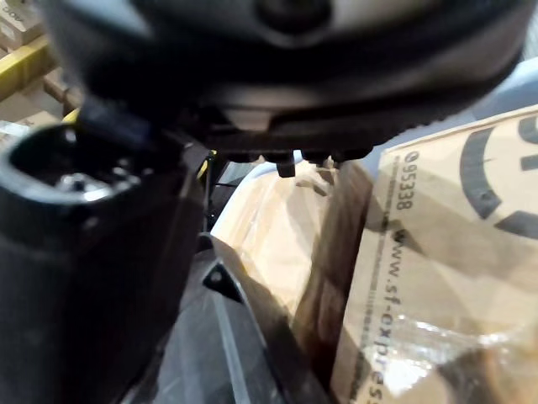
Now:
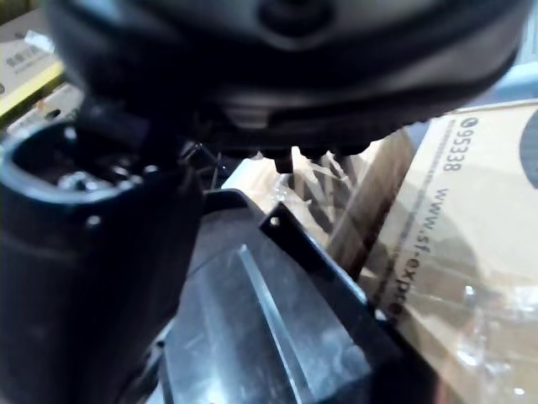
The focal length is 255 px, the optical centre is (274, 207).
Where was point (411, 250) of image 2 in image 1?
[382, 304]
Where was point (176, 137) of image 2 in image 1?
on the gripper
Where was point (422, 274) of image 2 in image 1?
[397, 332]
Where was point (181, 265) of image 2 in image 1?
on the gripper
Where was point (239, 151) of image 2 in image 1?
on the gripper
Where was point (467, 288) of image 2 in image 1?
[443, 342]
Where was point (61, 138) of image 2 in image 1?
on the gripper
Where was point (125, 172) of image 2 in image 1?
on the gripper
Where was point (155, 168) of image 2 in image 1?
on the gripper
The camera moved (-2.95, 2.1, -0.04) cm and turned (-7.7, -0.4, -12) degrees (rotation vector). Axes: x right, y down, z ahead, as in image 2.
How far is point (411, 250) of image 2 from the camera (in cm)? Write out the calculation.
In image 1: (382, 304)
Lens distortion: small
Corrected for the turn = (382, 304) rotated by (7.7, 0.4, 12) degrees = (361, 286)
Shift in x = 361 − 411 = -50 px
Pixels from centre = 361 − 274 = 87 px
Depth = (focal length × move right − pixels from centre × move ahead) ÷ shift = (255 × (-2.95) − 87 × (-0.04)) ÷ (-50) = (-752.25 − (-3.48)) ÷ (-50) = -748.77 ÷ (-50) = 15.0 cm
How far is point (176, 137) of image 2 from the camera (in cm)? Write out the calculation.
In image 1: it moves with the camera, so can't triangulate
Depth ≈ 5.9 cm
